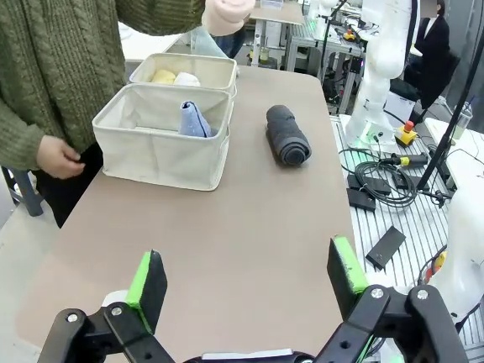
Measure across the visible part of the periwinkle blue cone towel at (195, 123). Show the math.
Real size ≈ 5.4 cm
Opposite edges: (194, 135), (197, 109)
Size in the image = √((197 − 194)² + (135 − 109)²) = 26 px
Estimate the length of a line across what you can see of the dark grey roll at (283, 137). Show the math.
Real size ≈ 8.1 cm
Opposite edges: (271, 144), (299, 129)
Size in the image = √((299 − 271)² + (144 − 129)²) = 32 px
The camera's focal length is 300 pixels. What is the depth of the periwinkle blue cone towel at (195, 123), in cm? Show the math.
Distance from the camera = focal length × real size ÷ size in the image = 300 × 5.4 ÷ 26 = 62.3 cm
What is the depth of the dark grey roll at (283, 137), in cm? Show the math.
Distance from the camera = focal length × real size ÷ size in the image = 300 × 8.1 ÷ 32 = 75.9 cm
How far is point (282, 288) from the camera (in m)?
0.49
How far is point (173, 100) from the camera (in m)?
0.78
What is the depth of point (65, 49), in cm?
56.9
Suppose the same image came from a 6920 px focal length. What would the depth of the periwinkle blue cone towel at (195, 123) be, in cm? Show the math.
Distance from the camera = focal length × real size ÷ size in the image = 6920 × 5.4 ÷ 26 = 1437.2 cm
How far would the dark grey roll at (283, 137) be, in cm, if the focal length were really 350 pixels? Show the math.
Distance from the camera = focal length × real size ÷ size in the image = 350 × 8.1 ÷ 32 = 88.6 cm
